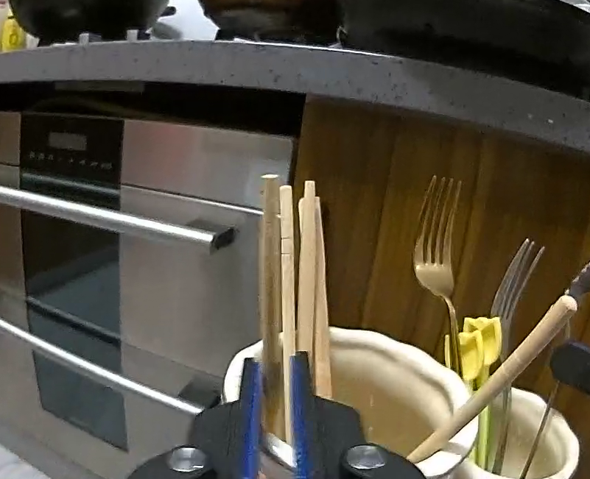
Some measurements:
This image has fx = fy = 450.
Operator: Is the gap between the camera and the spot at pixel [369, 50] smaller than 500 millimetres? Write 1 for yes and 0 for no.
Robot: 1
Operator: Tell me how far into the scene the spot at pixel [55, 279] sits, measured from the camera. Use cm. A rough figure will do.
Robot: 56 centimetres, roughly.
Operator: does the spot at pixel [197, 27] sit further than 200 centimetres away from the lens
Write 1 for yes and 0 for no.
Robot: 0
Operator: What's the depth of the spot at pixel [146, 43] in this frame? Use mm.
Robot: About 409 millimetres.
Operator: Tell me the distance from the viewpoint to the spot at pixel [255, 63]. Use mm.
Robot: It's roughly 385 millimetres from the lens.
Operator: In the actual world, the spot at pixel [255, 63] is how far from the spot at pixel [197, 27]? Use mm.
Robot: Roughly 724 millimetres.
